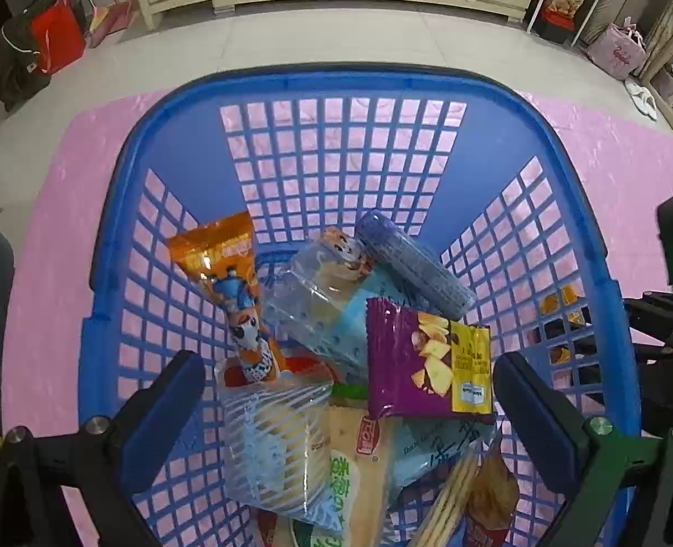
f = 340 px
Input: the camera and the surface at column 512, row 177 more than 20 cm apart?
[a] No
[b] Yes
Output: a
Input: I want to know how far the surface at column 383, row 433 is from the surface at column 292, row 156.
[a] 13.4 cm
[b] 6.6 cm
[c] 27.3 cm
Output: a
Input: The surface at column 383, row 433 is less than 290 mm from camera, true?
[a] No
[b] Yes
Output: b
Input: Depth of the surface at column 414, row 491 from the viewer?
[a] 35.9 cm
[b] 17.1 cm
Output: b
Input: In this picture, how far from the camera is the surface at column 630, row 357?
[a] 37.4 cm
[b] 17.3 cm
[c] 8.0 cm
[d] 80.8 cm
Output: c
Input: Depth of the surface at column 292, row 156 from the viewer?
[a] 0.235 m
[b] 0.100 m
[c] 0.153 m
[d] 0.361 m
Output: c
